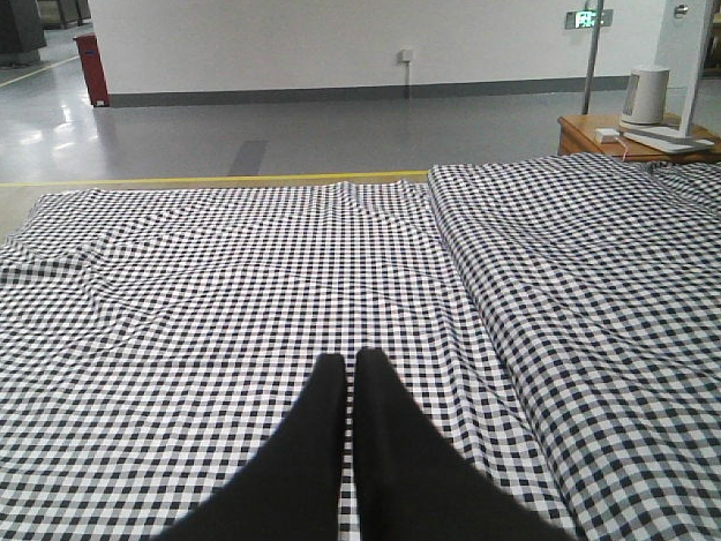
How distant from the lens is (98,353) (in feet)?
2.902

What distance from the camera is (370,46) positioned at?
14.592 ft

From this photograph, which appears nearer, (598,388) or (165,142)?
(598,388)

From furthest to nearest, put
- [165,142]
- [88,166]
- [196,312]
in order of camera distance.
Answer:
[165,142], [88,166], [196,312]

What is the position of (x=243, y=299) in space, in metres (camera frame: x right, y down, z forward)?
(-0.206, 0.051, 1.010)

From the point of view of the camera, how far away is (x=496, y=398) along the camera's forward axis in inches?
30.04

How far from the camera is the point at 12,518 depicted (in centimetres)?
62.4

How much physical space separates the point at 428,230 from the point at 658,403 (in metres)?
0.662

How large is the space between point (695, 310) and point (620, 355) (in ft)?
0.500

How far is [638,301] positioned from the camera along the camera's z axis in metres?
0.825

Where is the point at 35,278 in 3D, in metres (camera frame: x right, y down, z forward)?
(-0.620, 0.015, 1.086)

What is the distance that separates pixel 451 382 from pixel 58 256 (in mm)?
835

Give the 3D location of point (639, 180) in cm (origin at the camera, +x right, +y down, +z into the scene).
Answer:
(59.5, -19.3, 122.9)

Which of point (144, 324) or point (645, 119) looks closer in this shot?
point (144, 324)

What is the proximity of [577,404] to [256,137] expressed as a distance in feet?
11.094

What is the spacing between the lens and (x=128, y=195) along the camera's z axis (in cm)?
147.6

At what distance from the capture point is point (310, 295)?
101.7cm

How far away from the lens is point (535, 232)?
3.541 ft

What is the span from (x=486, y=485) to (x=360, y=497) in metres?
0.022

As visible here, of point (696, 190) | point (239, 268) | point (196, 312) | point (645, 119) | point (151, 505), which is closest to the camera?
point (151, 505)

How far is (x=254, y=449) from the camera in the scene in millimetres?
704

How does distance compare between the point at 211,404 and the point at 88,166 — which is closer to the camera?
the point at 211,404

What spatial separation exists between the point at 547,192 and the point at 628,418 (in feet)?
2.244
